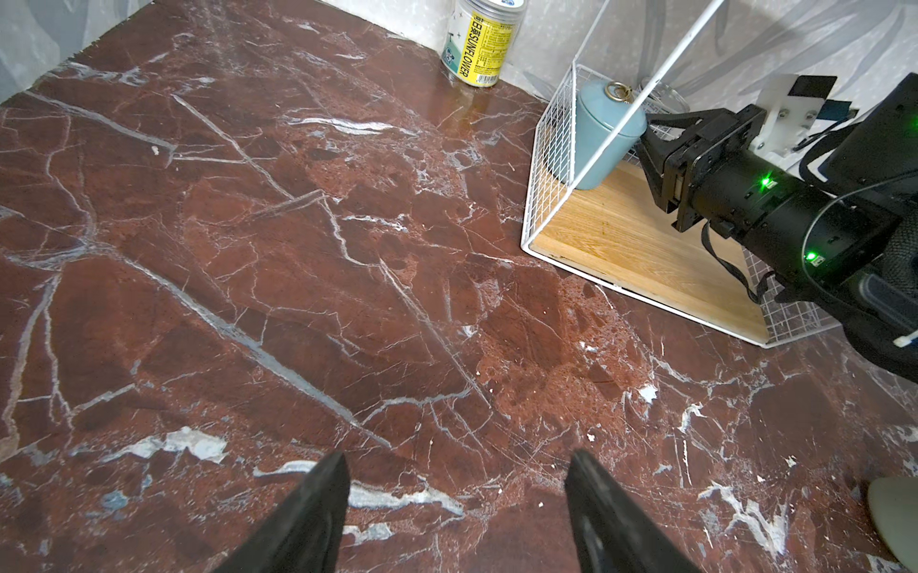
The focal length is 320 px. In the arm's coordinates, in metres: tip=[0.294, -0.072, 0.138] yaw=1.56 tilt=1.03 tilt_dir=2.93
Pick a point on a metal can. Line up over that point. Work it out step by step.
Metal can: at (482, 25)
Where the gripper would land: (392, 477)
Error right in the picture ≈ 0.050 m
Error up in the picture ≈ 0.418 m
Picture right, in the arm's axes = (cos(yaw), sin(yaw)) = (cos(1.56), sin(1.56)) = (0.011, 1.000)
Picture up, in the arm's axes = (-sin(yaw), cos(yaw)) = (-1.000, 0.011)
Move = error right × picture right + error up × picture up = 0.050 × (0.011, 1.000) + 0.418 × (-1.000, 0.011) = (-0.417, 0.055) m
Target = tip + move = (0.294, -0.072) + (-0.417, 0.055) = (-0.123, -0.017) m
Distance to move = √((-0.417)² + 0.055²) = 0.421 m
Lined up to begin with (within 0.02 m)? 0.421 ≥ 0.02, so no
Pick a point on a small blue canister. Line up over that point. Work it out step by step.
Small blue canister: at (604, 98)
Where the gripper would land: (392, 477)
Error right in the picture ≈ 0.154 m
Error up in the picture ≈ 0.288 m
Picture right, in the arm's axes = (cos(yaw), sin(yaw)) = (cos(1.56), sin(1.56)) = (0.011, 1.000)
Picture up, in the arm's axes = (-sin(yaw), cos(yaw)) = (-1.000, 0.011)
Move = error right × picture right + error up × picture up = 0.154 × (0.011, 1.000) + 0.288 × (-1.000, 0.011) = (-0.286, 0.157) m
Target = tip + move = (0.294, -0.072) + (-0.286, 0.157) = (0.008, 0.085) m
Distance to move = √((-0.286)² + 0.157²) = 0.326 m
Lined up to begin with (within 0.02 m)? 0.326 ≥ 0.02, so no
